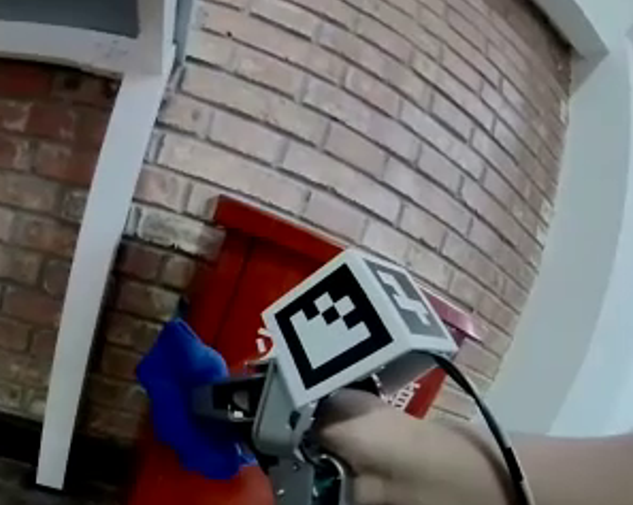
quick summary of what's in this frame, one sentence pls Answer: A hand-held gripper with a black-and-white marker cube on it is holding a blue cloth by a red box-like object, in front of a brick wall with white posts.
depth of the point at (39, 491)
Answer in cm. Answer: 29.5
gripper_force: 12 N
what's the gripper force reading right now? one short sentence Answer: The gripper force reads 12 N.
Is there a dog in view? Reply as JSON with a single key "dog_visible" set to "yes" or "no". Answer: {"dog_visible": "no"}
